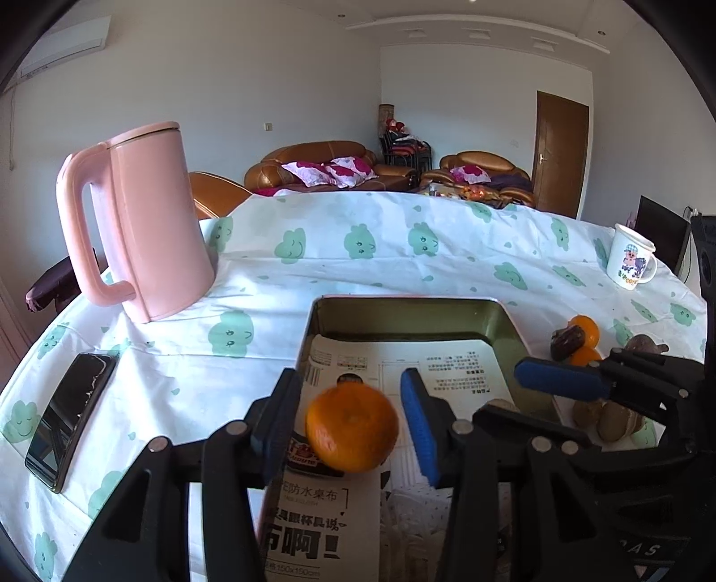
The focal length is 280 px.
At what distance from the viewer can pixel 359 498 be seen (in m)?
0.12

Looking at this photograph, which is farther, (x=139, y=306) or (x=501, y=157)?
(x=501, y=157)

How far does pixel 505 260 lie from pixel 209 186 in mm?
1237

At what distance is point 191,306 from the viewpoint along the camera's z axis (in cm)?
27.8

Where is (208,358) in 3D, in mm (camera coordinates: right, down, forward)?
(-120, 44, 207)

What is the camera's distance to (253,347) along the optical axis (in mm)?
221

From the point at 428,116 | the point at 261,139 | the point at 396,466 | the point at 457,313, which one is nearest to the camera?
the point at 396,466

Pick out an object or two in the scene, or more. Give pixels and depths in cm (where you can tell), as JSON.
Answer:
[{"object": "white mug", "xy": [629, 262]}, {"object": "orange", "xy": [352, 428], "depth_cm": 9.9}, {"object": "metal tin", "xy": [510, 323], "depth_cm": 17.5}, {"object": "black phone", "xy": [72, 421]}, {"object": "pink kettle", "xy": [148, 220], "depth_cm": 21.6}]

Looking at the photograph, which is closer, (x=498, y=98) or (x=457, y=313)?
(x=457, y=313)

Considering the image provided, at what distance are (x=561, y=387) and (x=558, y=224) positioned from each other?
429mm

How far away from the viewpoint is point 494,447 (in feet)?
0.21

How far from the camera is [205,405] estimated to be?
169 millimetres

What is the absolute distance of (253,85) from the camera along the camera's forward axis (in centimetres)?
194.0

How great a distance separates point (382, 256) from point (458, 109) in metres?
4.40

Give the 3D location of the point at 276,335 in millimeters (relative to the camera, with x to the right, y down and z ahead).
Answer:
(-64, 26, 232)

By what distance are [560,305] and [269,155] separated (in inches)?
113.35

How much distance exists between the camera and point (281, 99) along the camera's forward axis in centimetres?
227.8

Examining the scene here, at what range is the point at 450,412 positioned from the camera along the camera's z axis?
0.279 feet
